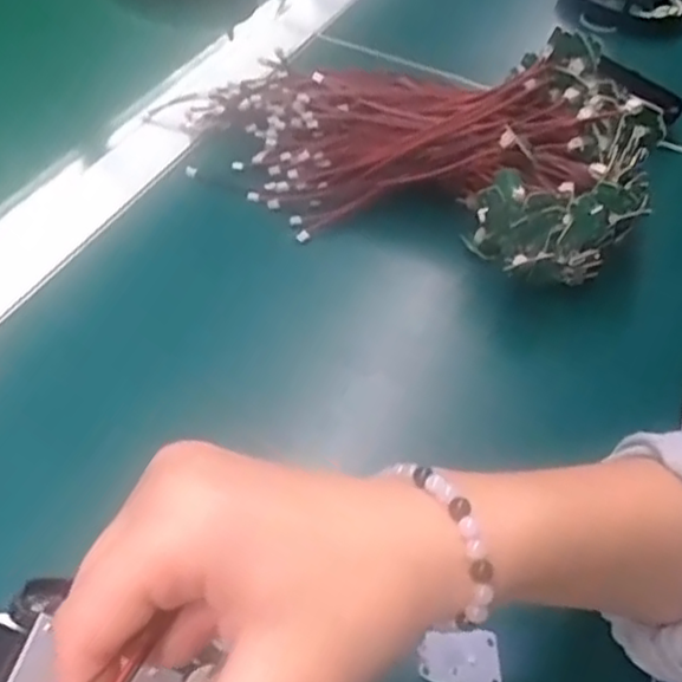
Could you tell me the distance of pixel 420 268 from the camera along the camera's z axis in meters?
0.48

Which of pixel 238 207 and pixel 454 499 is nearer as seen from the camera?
pixel 454 499

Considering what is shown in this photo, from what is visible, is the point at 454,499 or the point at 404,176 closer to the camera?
the point at 454,499

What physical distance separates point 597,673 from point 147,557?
0.21 metres

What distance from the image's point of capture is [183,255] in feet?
1.52

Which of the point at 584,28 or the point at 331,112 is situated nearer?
the point at 331,112

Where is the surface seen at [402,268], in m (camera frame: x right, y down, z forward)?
(0.038, -0.044, 0.474)

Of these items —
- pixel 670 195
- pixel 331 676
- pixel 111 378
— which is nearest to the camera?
pixel 331 676

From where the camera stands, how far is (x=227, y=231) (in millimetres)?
481

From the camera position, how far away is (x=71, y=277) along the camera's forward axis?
1.440 feet

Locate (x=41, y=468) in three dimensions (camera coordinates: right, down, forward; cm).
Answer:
(-14.2, 6.1, 38.5)

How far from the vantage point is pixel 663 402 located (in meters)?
0.43

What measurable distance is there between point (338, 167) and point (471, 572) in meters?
0.35

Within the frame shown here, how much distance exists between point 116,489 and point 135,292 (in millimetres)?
111

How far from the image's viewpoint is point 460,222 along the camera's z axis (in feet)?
1.63

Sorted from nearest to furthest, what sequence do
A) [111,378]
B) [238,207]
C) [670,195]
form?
[111,378]
[238,207]
[670,195]

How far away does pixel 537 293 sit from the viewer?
1.512 feet

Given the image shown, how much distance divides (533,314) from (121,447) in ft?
0.79

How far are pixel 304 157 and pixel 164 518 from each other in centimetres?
36.8

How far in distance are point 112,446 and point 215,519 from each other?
0.24m

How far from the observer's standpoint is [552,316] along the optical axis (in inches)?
17.99

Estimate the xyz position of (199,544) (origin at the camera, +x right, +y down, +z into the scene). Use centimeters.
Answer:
(-3.1, 4.5, 17.6)

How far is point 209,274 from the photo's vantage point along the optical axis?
1.508ft
